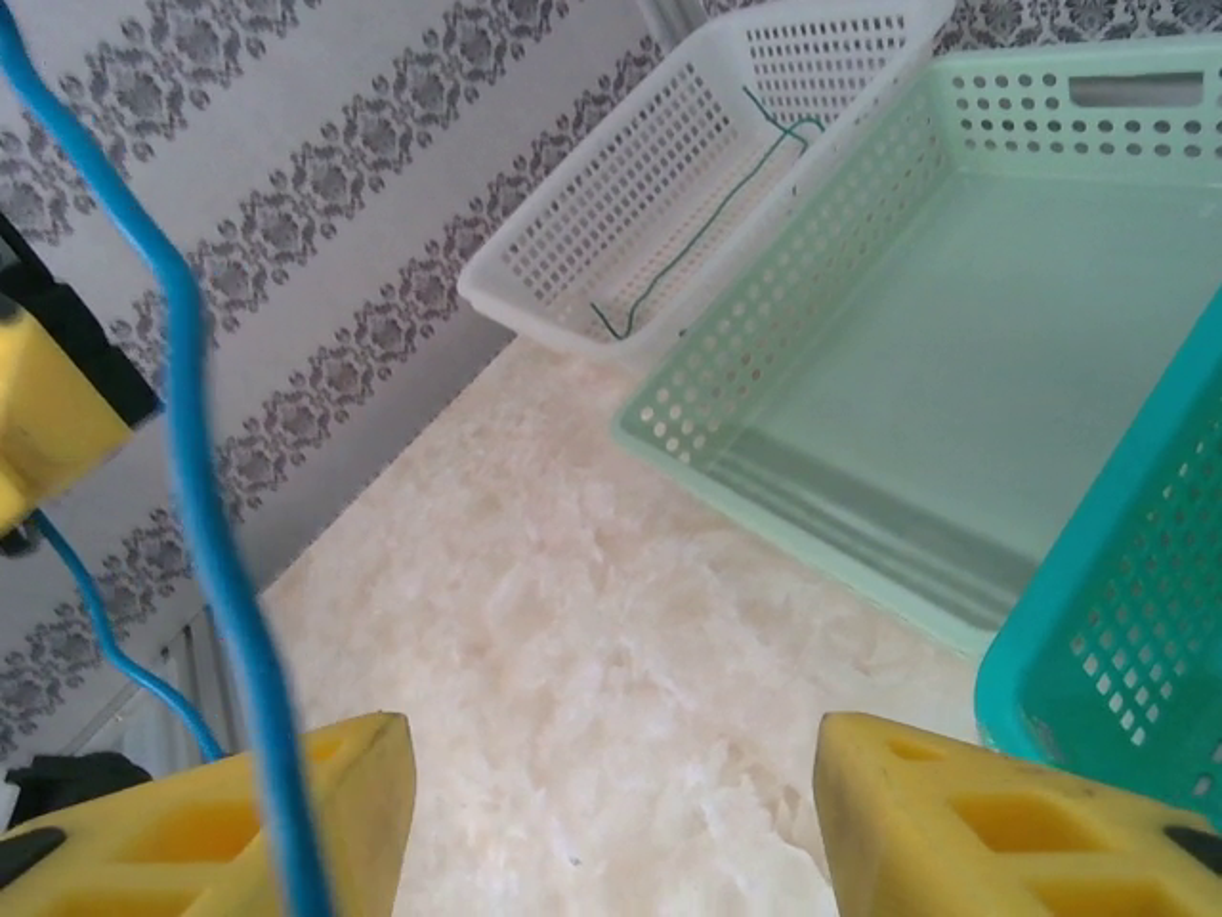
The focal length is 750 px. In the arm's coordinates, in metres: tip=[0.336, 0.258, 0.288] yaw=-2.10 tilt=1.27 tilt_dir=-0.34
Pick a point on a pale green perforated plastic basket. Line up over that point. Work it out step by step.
Pale green perforated plastic basket: at (764, 383)
Spot straight below the gripper: below the image
Error right in the image ≈ -0.028 m
Error up in the image ≈ 0.347 m
Image right, in the arm's axes = (cos(yaw), sin(yaw)) = (cos(-2.10), sin(-2.10)) = (-0.505, -0.863)
Image up, in the arm's axes = (-sin(yaw), cos(yaw)) = (0.863, -0.505)
Move = error right × image right + error up × image up = -0.028 × (-0.505, -0.863) + 0.347 × (0.863, -0.505) = (0.314, -0.151) m
New position = tip + move = (0.336, 0.258) + (0.314, -0.151) = (0.650, 0.107) m
Distance to move = √(0.314² + (-0.151)²) = 0.348 m
Lined up before the move (within 0.02 m)? 0.348 ≥ 0.02, so no
